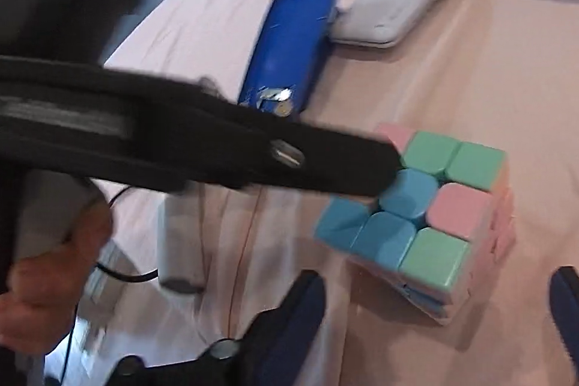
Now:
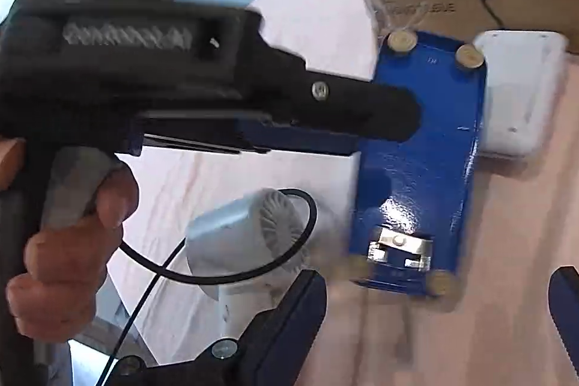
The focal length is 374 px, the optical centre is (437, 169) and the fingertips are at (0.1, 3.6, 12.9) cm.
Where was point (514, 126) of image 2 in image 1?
[380, 23]
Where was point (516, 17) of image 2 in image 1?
out of view
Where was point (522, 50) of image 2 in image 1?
out of view
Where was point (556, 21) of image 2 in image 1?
out of view
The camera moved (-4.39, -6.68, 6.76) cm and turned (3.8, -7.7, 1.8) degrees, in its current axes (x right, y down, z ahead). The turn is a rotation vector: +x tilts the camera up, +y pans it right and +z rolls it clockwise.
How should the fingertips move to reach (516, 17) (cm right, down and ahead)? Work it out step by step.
In image 1: out of view, so can't triangulate
Depth by eye ~ 25.5 cm
Right of the camera ~ 5.8 cm
Down from the camera ~ -11.2 cm
Offset = (right, down, depth) - fingertips = (5.8, -11.2, 25.5) - (0.1, 3.6, 12.9) = (5.7, -14.8, 12.6) cm
Between the fingers? no
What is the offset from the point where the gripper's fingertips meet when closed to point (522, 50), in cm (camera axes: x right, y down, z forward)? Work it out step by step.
In image 1: out of view, so can't triangulate
Depth by eye ~ 24.6 cm
Right of the camera ~ 5.9 cm
Down from the camera ~ -8.3 cm
Offset = (right, down, depth) - fingertips = (5.9, -8.3, 24.6) - (0.1, 3.6, 12.9) = (5.8, -11.9, 11.7) cm
Between the fingers? no
